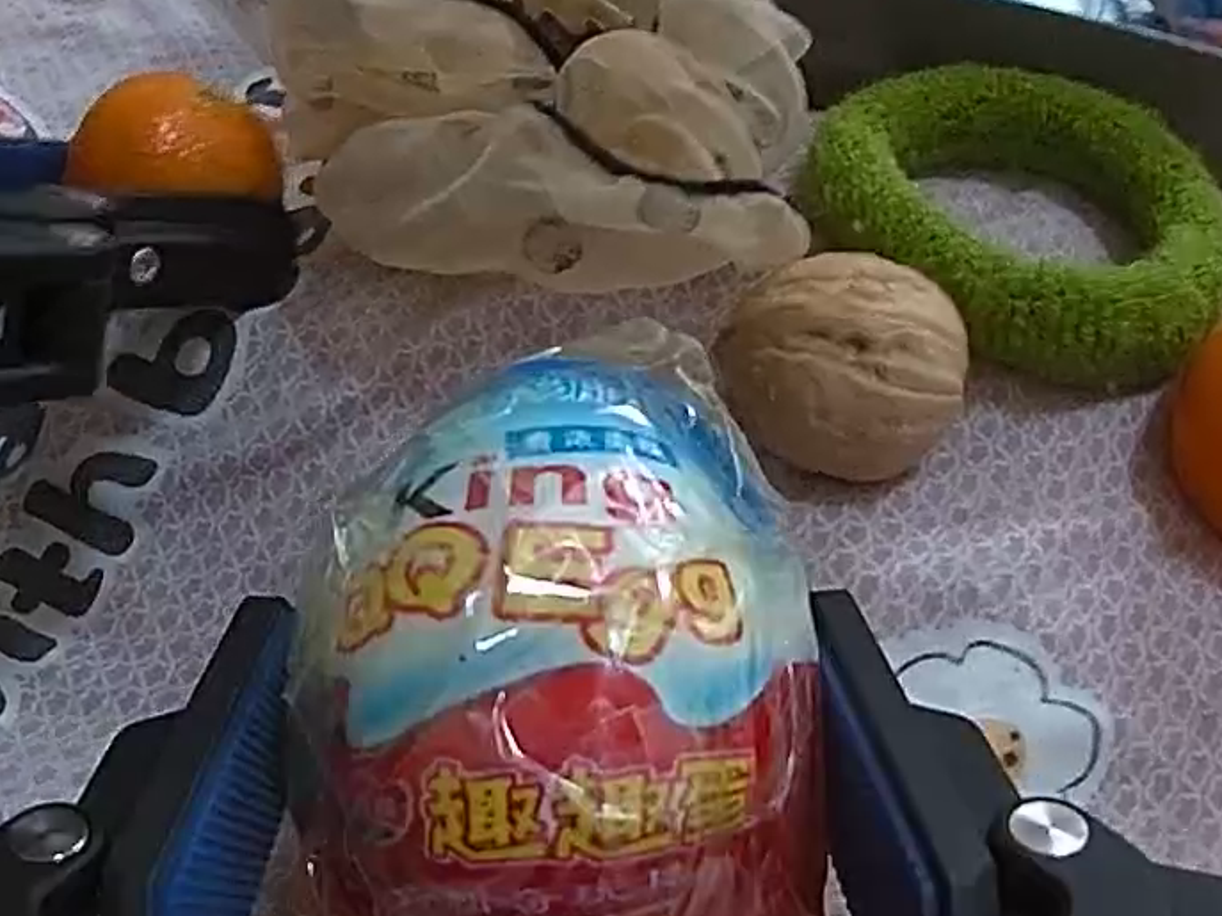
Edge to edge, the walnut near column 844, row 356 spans 1.3 in.
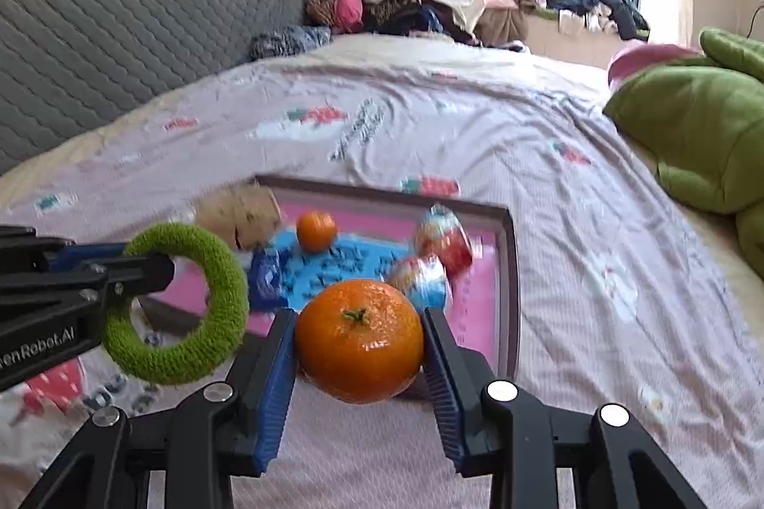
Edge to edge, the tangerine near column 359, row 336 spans 1.4 in.
